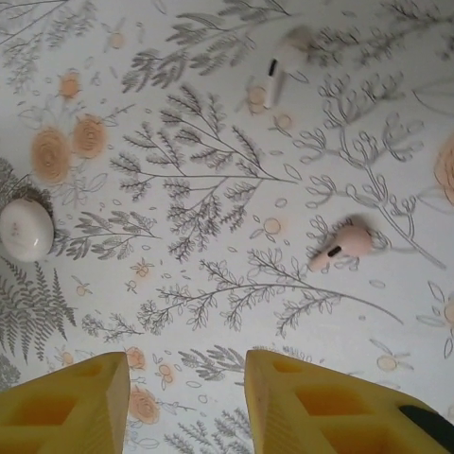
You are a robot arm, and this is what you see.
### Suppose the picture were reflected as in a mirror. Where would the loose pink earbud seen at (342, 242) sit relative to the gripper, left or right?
Left

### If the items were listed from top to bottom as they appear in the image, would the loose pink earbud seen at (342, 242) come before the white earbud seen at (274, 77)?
No

